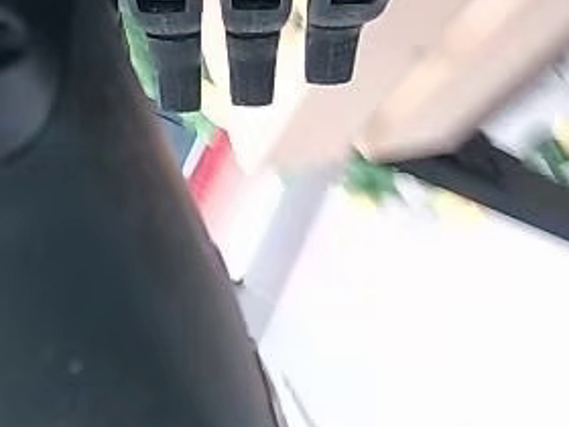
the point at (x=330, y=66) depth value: 15.7 centimeters
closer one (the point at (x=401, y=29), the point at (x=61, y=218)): the point at (x=61, y=218)
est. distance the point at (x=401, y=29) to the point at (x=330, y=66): 11.1 centimeters
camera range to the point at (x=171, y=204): 7.3 centimeters
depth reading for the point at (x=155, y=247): 7.0 centimeters
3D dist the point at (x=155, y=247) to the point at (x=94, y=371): 1.6 centimeters
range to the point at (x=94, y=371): 6.9 centimeters
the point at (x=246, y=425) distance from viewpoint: 8.8 centimeters
